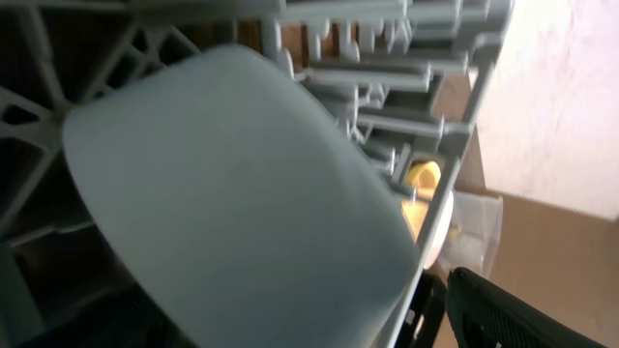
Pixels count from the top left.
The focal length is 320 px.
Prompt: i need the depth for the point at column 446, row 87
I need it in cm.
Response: Somewhere near 50.5 cm.

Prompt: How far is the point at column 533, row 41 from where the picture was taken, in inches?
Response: I'd estimate 18.4 in.

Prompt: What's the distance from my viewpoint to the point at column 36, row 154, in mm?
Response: 117 mm, roughly.

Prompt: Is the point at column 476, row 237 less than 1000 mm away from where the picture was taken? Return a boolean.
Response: True

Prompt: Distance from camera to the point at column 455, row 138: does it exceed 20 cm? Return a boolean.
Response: True

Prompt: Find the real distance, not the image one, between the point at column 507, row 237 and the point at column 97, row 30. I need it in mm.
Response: About 1228 mm, straight-line.

